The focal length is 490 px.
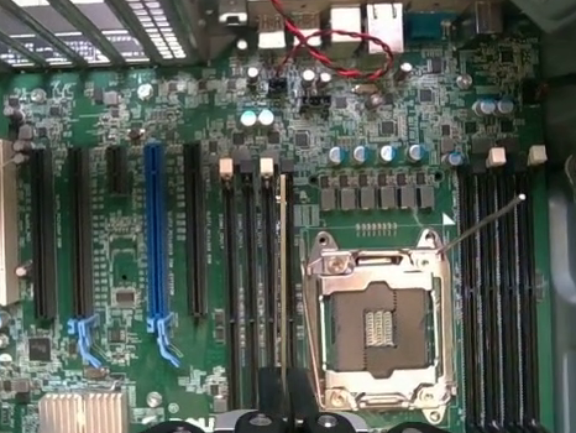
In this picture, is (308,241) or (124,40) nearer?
(124,40)

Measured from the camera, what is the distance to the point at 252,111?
0.844ft

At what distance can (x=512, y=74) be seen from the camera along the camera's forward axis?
26.8cm

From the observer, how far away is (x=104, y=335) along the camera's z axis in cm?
25.7

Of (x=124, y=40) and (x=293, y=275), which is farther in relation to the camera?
(x=293, y=275)

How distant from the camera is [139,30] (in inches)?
7.95

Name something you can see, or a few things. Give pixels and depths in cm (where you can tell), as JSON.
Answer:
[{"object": "socket", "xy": [378, 323], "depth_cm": 26.4}, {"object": "red wire", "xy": [315, 34]}, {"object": "ram", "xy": [283, 267]}]

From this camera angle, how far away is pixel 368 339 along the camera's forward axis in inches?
10.41

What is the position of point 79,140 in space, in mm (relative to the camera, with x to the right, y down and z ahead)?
(-113, -41, 254)

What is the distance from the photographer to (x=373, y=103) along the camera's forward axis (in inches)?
9.95

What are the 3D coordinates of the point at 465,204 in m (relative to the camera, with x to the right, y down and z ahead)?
(0.093, -0.006, 0.263)

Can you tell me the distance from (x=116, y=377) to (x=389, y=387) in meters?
0.15

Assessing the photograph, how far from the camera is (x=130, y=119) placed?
0.840 ft

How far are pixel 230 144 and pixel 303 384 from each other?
15.2 cm

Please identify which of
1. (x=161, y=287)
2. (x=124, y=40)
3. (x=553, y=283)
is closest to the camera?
(x=124, y=40)

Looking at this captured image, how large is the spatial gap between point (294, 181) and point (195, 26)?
9.3 centimetres

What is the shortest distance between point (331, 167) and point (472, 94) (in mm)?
85

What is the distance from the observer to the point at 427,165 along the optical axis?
0.27 metres
